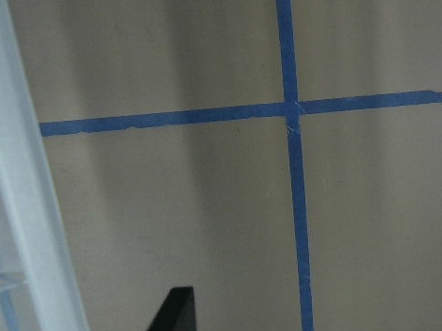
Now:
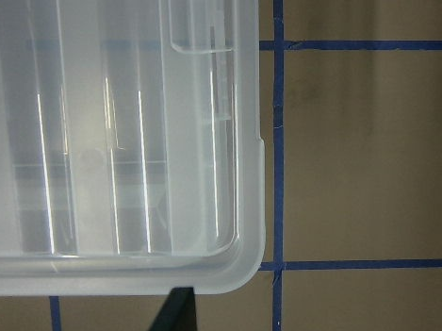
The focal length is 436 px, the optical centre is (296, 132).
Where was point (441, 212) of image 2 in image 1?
[237, 325]
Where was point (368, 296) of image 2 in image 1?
out of view
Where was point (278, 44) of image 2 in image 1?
out of view
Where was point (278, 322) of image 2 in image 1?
out of view
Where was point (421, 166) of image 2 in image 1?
[199, 273]
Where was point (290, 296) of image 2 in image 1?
out of view
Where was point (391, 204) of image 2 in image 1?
hidden
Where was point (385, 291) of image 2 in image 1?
out of view
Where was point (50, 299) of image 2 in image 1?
out of view
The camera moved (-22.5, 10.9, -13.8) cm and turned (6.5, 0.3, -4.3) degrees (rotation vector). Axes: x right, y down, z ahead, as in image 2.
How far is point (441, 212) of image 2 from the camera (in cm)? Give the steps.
Match in image 1: (237, 325)
Lens distortion: small
With the camera's turn undone = (237, 325) rotated by (-6.5, -0.3, 4.3) degrees = (214, 382)
Parallax in x = 214 - 441 = -227 px
Pixels from centre = 214 - 296 = -82 px
Depth = (focal length × move right - pixels from centre × move ahead) / parallax = (436 × (-22.5) - (-82) × (-13.8)) / (-227) = (-9810 - 1131.6) / (-227) = -10941.6 / (-227) = 48.2 cm
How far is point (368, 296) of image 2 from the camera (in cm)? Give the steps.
Match in image 1: out of view, so can't triangulate
Depth ≈ 49.5 cm
